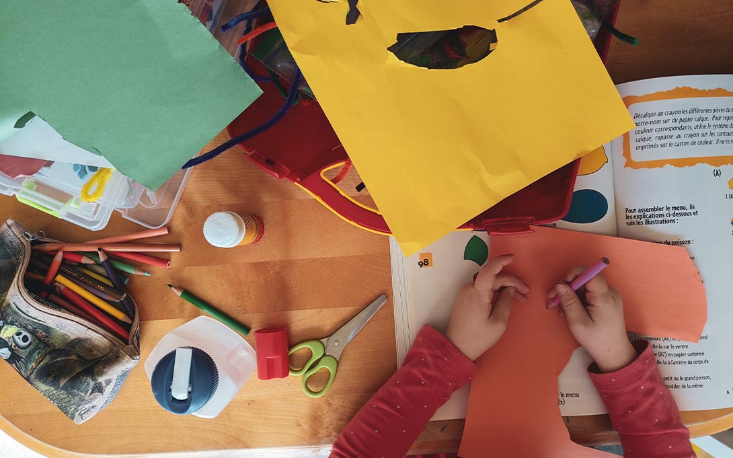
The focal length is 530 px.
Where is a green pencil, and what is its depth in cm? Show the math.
Location: (211, 310)
Edge pixels: (168, 285), (249, 333)
Span in the image = sqrt((249 - 168)**2 + (333 - 285)**2) = 94 px
Real span ~ 9.6 cm
Depth = focal length * real span / span in the image = 530 * 9.6 / 94 = 54.1 cm
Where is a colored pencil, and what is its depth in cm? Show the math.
Location: (113, 247)
Edge pixels: (38, 246), (180, 247)
Span in the image = sqrt((180 - 38)**2 + (247 - 246)**2) = 142 px
Real span ~ 14.7 cm
Depth = focal length * real span / span in the image = 530 * 14.7 / 142 = 54.9 cm
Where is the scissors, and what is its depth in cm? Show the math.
Location: (332, 348)
Edge pixels: (302, 390), (382, 294)
Span in the image = sqrt((382 - 302)**2 + (390 - 294)**2) = 125 px
Real span ~ 12.6 cm
Depth = focal length * real span / span in the image = 530 * 12.6 / 125 = 53.4 cm
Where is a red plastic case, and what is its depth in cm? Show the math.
Location: (327, 153)
Edge pixels: (230, 136), (570, 197)
Span in the image = sqrt((570 - 230)**2 + (197 - 136)**2) = 345 px
Real span ~ 33.1 cm
Depth = focal length * real span / span in the image = 530 * 33.1 / 345 = 50.8 cm
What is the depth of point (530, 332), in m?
0.532
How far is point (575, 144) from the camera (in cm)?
39.1
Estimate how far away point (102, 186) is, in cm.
45.9
